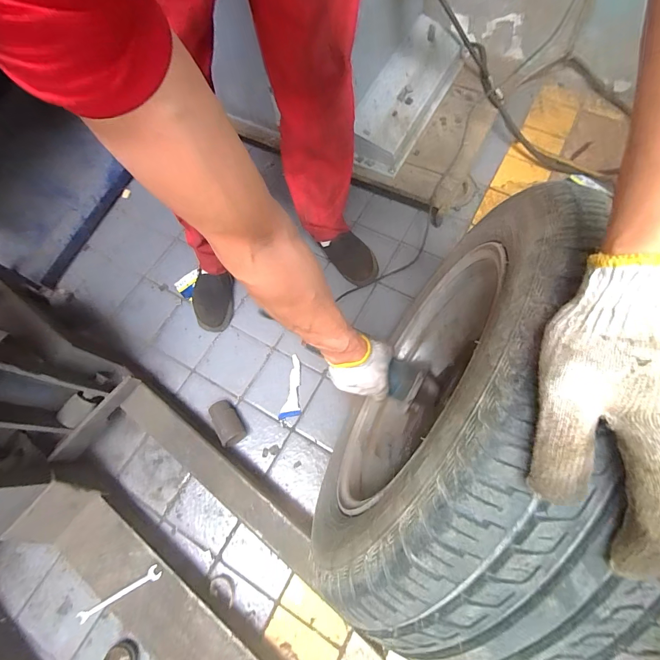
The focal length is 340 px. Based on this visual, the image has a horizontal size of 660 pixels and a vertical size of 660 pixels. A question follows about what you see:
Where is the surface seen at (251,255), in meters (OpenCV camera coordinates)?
(-0.078, -0.074, 0.337)

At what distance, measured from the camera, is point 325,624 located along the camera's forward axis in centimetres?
68.7

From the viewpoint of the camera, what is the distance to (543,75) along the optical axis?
1.179 m

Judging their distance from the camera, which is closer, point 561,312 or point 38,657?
point 561,312

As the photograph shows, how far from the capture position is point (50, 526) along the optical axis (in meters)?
0.689

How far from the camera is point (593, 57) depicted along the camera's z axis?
3.473 feet

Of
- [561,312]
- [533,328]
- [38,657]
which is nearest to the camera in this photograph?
[561,312]

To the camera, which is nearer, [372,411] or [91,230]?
[372,411]

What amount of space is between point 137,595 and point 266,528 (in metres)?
0.275

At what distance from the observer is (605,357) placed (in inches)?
7.19

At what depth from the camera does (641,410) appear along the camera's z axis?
0.176 m

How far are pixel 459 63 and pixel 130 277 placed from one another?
4.155 feet

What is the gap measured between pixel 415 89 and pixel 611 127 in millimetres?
672

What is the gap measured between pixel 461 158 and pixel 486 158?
15.8 cm

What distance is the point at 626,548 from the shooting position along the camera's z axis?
19.6cm

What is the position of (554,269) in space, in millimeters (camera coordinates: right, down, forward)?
(172, -47, 261)

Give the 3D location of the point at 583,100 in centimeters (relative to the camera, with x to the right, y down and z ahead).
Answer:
(88.2, -79.8, 118.2)

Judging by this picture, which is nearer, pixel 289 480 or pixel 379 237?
pixel 289 480

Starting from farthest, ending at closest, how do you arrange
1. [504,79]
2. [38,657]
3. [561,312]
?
[504,79]
[38,657]
[561,312]

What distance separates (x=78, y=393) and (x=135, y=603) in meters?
0.426

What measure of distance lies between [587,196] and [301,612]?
85.4 cm

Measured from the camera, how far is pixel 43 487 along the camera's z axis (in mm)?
637

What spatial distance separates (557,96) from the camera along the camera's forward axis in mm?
1194
